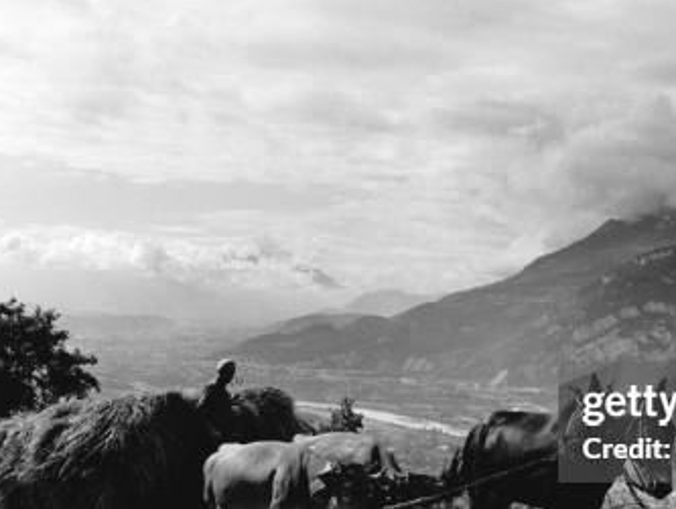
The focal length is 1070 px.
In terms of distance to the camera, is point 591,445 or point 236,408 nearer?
point 591,445

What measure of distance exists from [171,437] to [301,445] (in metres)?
2.77

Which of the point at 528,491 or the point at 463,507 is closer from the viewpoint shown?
the point at 528,491

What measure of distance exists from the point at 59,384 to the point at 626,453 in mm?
19646

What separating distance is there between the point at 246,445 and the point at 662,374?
24.1 ft

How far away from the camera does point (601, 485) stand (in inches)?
603

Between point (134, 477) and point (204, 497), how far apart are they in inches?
52.4

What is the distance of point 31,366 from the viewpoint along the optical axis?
30388 mm

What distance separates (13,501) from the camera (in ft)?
60.8

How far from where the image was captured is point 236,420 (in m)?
20.6

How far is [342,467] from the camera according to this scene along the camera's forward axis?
16.8 metres

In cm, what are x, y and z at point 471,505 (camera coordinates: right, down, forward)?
(208, 392, 1642)

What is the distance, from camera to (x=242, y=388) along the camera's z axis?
21794 millimetres

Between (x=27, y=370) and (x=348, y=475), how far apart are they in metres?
16.1

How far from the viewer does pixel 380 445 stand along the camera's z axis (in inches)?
707

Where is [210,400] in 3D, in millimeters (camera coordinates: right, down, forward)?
(-2341, 2706, 20017)

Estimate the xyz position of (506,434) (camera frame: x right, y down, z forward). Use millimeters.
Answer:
(2629, 2824, 16442)

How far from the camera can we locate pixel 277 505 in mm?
17237

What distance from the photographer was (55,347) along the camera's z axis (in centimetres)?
3218

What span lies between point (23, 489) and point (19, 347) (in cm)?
1241
